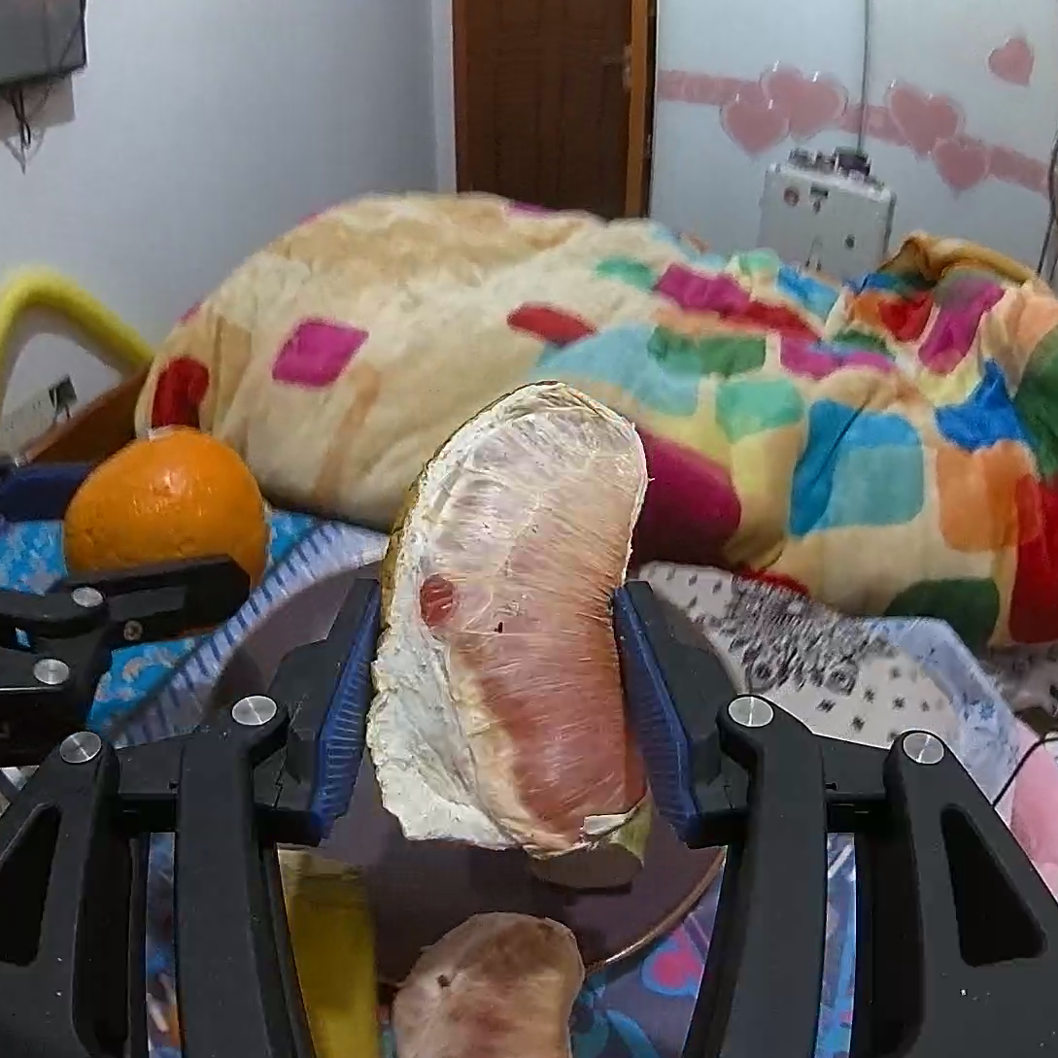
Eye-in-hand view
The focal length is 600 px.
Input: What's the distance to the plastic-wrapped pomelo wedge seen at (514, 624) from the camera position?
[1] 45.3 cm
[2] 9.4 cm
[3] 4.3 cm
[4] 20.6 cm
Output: 2
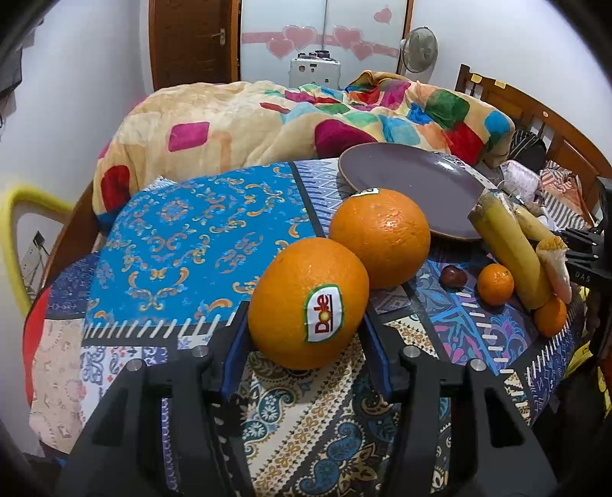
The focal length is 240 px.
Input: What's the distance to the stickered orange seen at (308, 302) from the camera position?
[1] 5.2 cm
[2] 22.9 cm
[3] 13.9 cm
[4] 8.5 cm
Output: 4
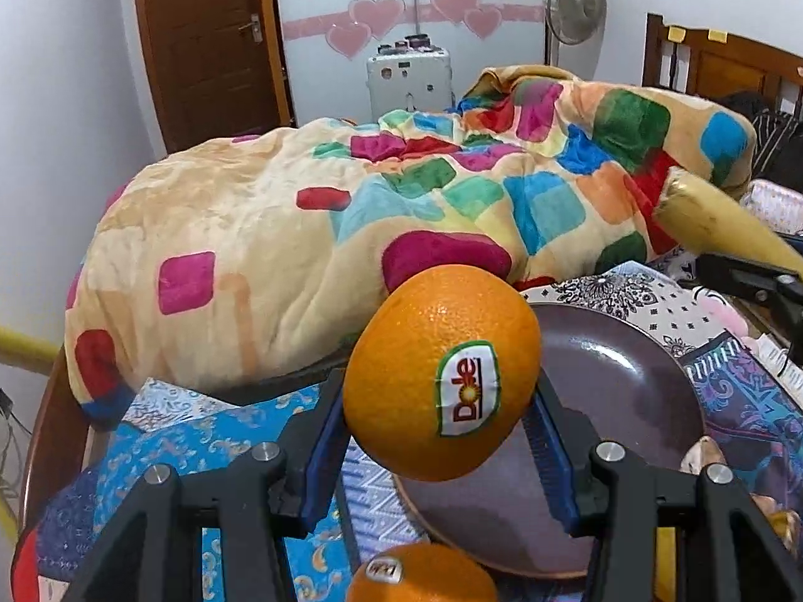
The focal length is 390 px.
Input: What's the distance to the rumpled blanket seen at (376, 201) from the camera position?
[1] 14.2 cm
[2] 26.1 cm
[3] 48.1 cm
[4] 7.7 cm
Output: 3
